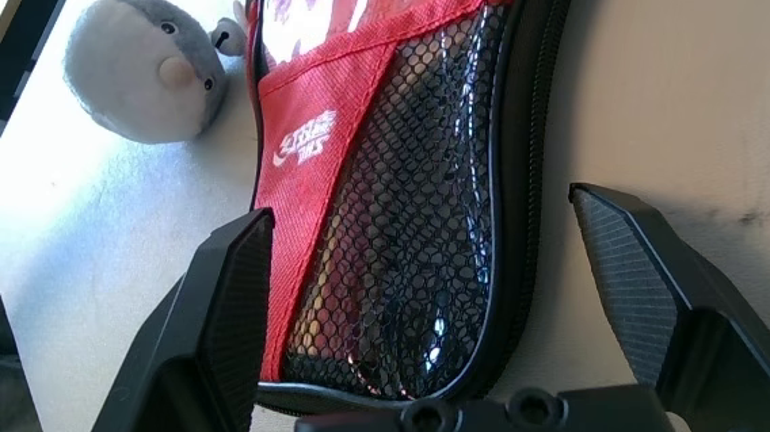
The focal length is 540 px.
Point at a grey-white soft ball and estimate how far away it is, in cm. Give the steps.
Position in the image: (147, 65)
Endpoints: (128, 138), (168, 2)
Size in pixels = sqrt((168 - 128)^2 + (138 - 2)^2) = 142 px
Physical size ≈ 7.0 cm
Depth = focal length * physical size / size in pixels = 540 * 7.0 / 142 = 26.6 cm
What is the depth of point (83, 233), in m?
0.342
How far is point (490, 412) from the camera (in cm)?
6.3
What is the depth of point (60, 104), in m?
0.448
